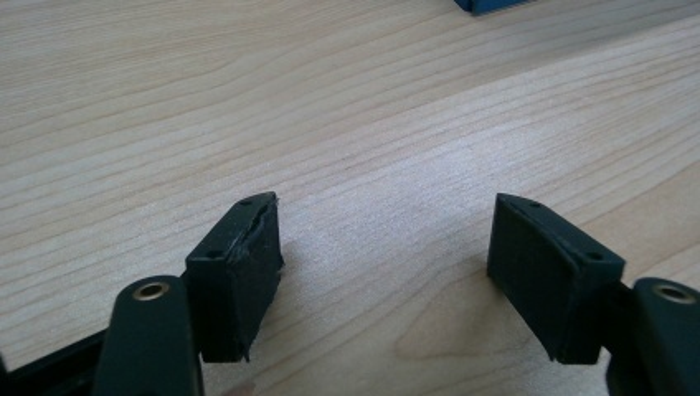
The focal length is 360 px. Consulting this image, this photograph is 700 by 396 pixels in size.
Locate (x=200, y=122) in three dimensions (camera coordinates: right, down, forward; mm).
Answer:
(-57, -29, 136)

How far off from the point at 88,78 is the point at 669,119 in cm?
23.3

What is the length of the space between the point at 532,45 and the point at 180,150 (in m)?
0.153

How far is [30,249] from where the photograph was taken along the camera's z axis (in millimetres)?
110

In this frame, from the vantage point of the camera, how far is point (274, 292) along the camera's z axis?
0.099 metres

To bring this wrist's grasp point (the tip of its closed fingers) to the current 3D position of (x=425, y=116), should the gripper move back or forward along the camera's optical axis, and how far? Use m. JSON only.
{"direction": "forward", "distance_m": 0.024}

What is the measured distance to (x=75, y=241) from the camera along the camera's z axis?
0.111 meters

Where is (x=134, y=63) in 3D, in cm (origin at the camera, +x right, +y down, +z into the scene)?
(-9.3, -5.8, 15.3)

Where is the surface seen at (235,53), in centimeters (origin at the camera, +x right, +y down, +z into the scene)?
(-5.0, -6.3, 15.5)

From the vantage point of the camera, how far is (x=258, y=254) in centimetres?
7.7

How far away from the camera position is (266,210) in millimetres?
84

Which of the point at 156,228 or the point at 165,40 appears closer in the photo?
the point at 156,228

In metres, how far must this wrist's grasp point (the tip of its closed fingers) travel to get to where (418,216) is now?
0.013

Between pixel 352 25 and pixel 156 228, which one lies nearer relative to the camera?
pixel 156 228

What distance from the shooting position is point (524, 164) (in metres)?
0.126

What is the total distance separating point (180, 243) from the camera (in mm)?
111

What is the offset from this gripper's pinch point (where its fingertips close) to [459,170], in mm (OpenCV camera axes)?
(29, -17, 11)

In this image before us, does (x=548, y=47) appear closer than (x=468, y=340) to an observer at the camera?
No

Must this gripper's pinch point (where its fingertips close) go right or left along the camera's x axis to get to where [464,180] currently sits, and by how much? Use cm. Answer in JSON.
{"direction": "right", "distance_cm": 3.0}

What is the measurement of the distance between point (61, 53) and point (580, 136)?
0.217 m

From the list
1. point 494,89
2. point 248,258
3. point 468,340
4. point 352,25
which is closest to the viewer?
point 248,258

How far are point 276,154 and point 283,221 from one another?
2.7 cm

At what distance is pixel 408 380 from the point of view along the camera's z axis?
0.303 ft

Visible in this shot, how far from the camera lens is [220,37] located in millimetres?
161

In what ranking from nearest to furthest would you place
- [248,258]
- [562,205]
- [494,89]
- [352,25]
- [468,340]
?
[248,258] → [468,340] → [562,205] → [494,89] → [352,25]

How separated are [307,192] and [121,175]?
0.215 ft

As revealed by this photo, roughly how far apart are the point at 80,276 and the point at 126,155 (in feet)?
0.146
